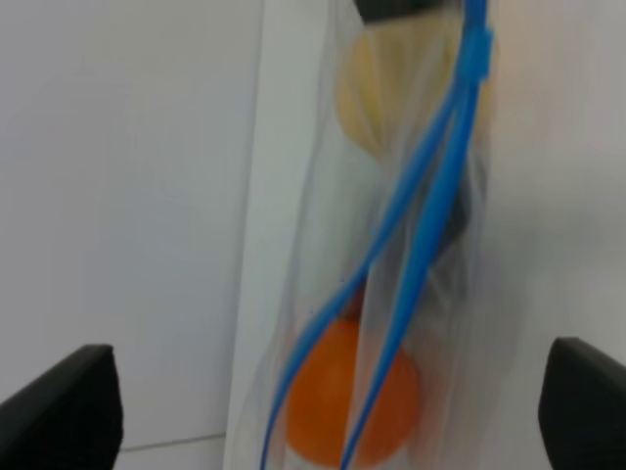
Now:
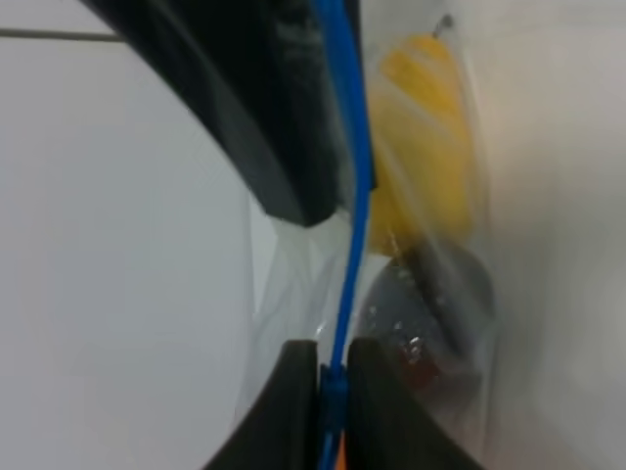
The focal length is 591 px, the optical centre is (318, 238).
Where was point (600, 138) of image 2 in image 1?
[557, 78]
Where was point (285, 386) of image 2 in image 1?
on the gripper
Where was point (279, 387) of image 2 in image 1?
on the gripper
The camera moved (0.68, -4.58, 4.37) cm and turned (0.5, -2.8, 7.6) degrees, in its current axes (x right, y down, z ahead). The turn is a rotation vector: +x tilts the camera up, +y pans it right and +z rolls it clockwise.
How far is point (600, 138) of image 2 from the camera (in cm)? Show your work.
Match in image 1: (557, 78)
Lens distortion: small
Corrected for the turn = (557, 78) rotated by (-0.5, 2.8, -7.6) degrees = (567, 48)
Shift in y = 48 - 138 = -90 px
Pixels from centre = 48 - 238 = -190 px
Depth = (focal length · move down - pixels from centre · move ahead) / shift = (591 · (-4.58) - (-190) · 4.37) / (-90) = (-2706.78 - (-830.3)) / (-90) = -1876.48 / (-90) = 20.8 cm
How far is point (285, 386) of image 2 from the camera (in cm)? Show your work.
Match in image 1: it moves with the camera, so can't triangulate
Estimated depth ≈ 10.0 cm
